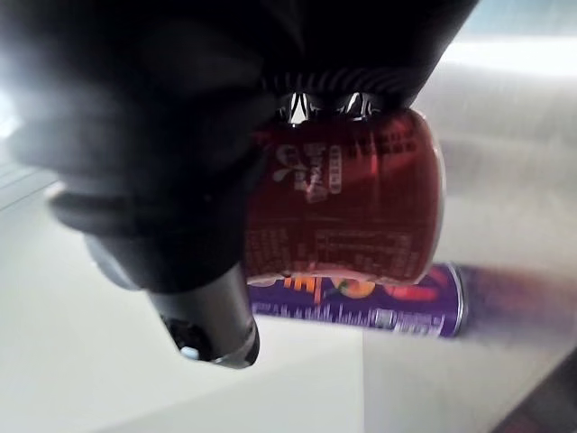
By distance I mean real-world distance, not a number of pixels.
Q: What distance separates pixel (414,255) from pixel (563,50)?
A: Approximately 0.175 meters.
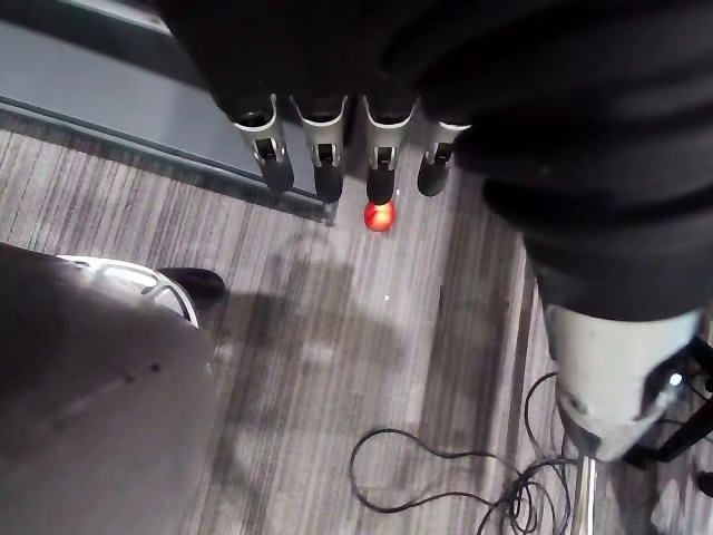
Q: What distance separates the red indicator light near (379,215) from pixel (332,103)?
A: Approximately 0.484 meters.
